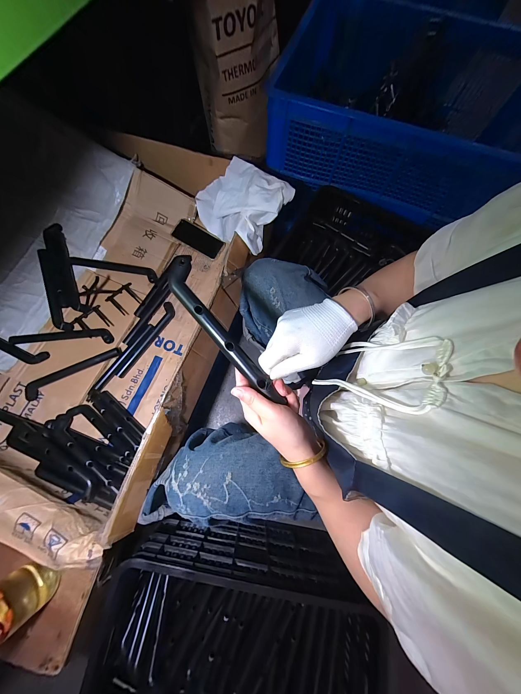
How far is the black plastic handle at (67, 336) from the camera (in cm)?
63.9
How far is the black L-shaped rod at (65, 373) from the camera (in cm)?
61.7
